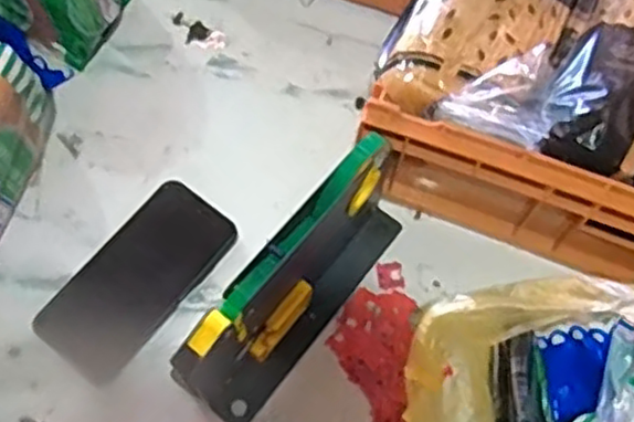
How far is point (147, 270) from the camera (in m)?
0.596
